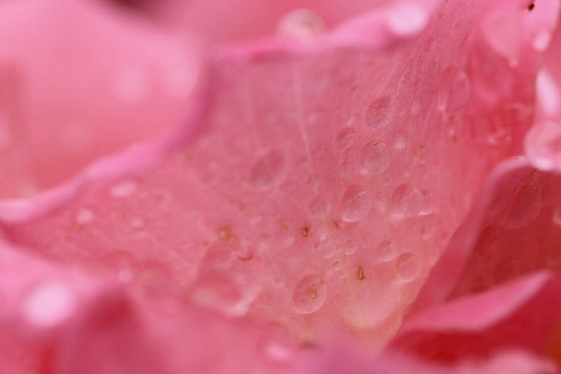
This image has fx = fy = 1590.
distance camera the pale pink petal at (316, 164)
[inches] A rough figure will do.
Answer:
3 in
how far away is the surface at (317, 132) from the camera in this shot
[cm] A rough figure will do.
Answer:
8 cm
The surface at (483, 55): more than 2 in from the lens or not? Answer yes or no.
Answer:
Yes
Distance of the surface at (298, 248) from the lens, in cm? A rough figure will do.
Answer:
8 cm
